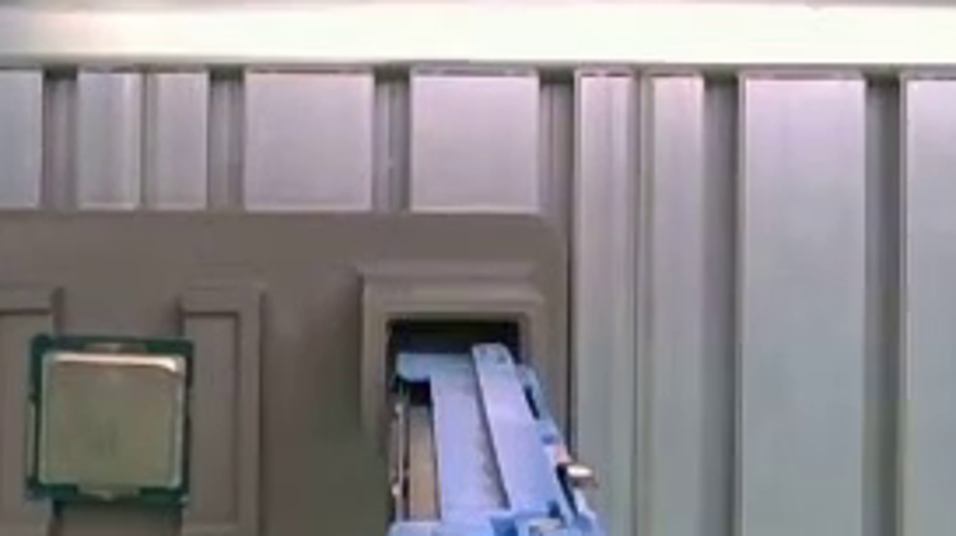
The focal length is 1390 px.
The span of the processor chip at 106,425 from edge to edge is 1.4 in.
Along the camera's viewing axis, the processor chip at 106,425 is 12.2 in out.
